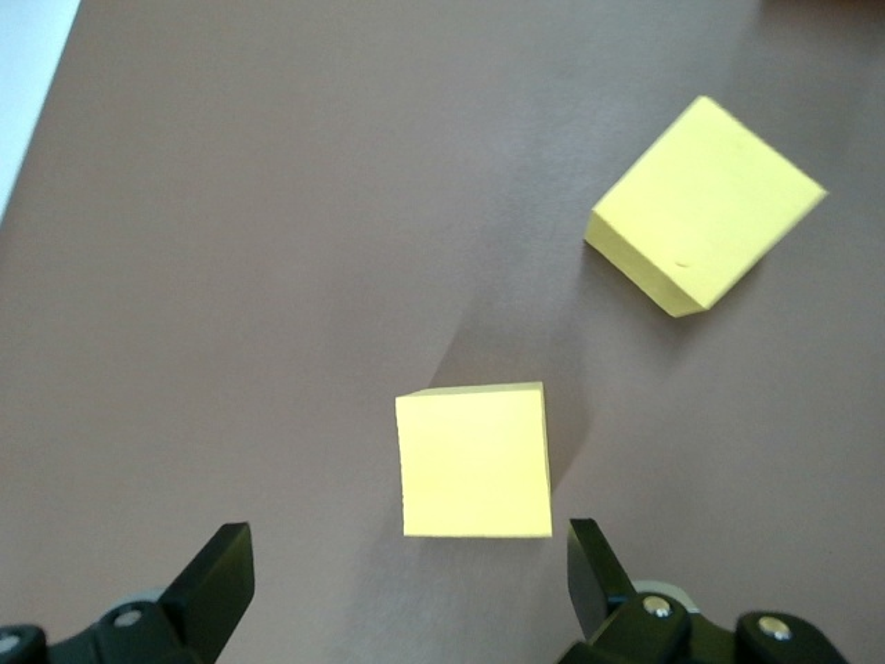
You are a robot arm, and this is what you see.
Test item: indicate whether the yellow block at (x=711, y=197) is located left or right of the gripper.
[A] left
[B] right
B

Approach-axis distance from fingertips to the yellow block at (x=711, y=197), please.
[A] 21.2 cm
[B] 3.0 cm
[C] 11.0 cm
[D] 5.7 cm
D

